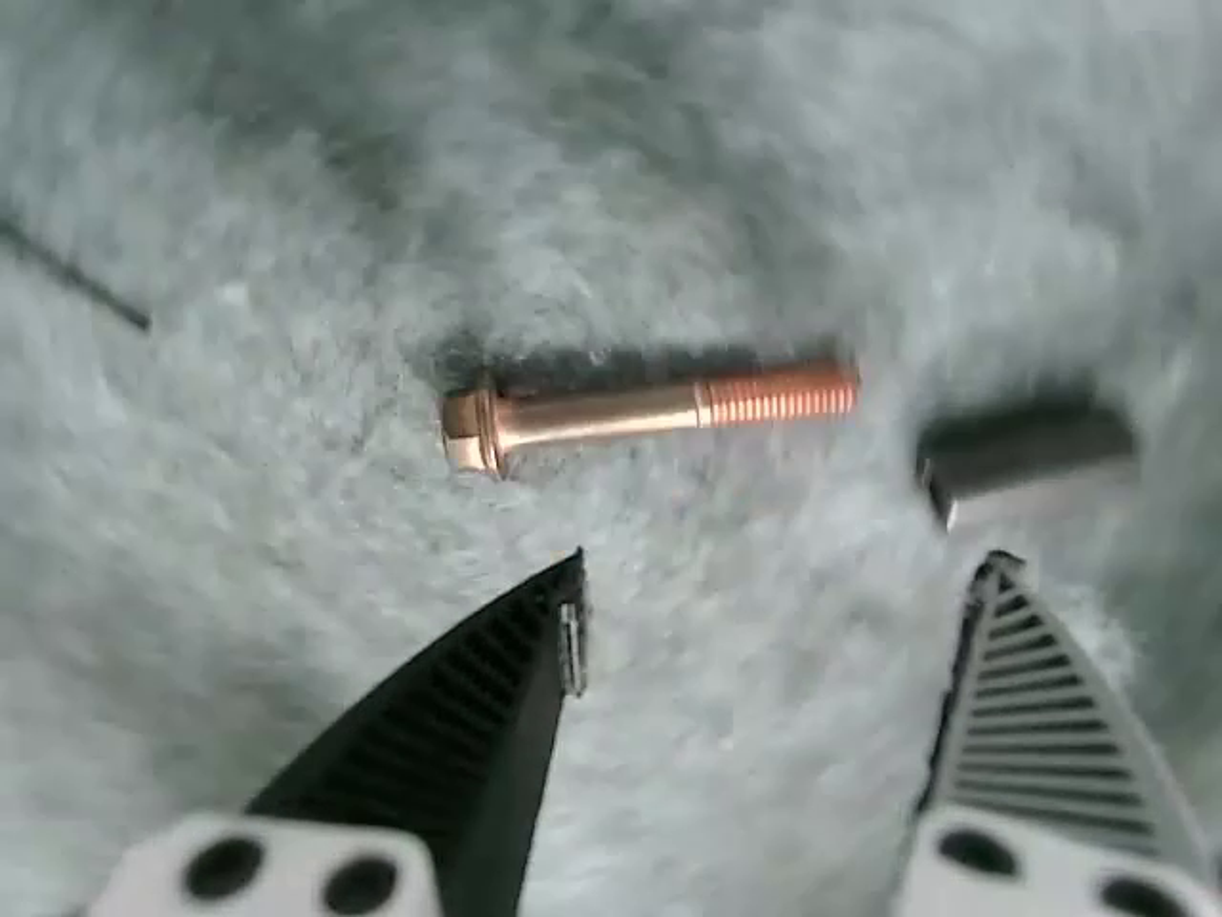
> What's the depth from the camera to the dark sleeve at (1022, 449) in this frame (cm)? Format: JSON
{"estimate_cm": 15.2}
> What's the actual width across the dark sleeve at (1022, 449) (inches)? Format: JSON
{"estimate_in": 0.8}
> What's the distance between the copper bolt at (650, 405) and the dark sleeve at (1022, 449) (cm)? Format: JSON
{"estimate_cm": 6.6}
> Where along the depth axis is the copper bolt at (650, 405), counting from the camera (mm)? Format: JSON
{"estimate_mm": 161}
